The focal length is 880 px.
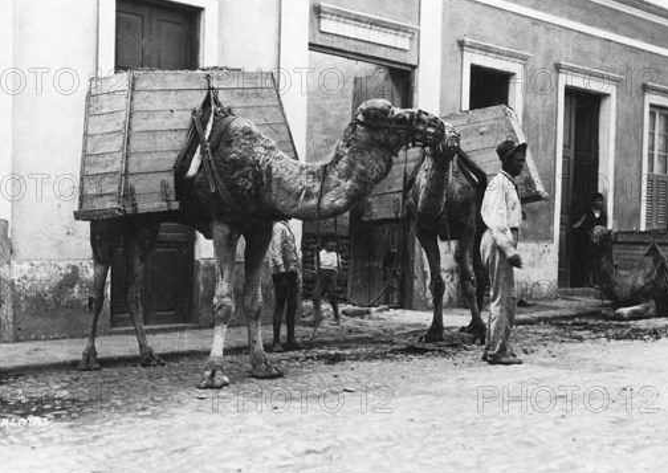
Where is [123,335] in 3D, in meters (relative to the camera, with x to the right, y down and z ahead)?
(-2.26, 1.07, 9.46)

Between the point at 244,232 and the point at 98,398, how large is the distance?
1733mm

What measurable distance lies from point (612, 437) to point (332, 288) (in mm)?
4745

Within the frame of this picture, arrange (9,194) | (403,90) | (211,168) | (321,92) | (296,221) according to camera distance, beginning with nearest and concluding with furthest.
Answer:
(211,168)
(9,194)
(296,221)
(403,90)
(321,92)

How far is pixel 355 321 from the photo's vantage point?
11.6 metres

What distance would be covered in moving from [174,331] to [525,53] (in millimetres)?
8031

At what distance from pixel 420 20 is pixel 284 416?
341 inches

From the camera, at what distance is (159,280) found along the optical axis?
10.1 m

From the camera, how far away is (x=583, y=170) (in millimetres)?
16480

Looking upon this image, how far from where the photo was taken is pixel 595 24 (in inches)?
637

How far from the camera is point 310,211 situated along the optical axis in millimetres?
6444

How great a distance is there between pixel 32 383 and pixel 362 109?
133 inches

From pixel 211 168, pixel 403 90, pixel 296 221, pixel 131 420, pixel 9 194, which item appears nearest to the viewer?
pixel 131 420

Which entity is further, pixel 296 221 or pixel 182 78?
pixel 296 221

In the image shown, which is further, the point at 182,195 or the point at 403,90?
the point at 403,90

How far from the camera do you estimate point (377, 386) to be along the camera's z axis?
274 inches

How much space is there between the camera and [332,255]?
962 centimetres

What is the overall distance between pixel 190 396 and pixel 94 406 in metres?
0.67

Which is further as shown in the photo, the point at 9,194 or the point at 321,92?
the point at 321,92

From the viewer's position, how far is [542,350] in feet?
30.7

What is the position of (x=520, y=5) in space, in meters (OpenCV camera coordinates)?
(3.12, -3.86, 14.72)

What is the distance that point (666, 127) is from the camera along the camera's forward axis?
59.8ft

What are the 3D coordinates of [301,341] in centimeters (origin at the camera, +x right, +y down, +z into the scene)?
(-35, 112, 942)
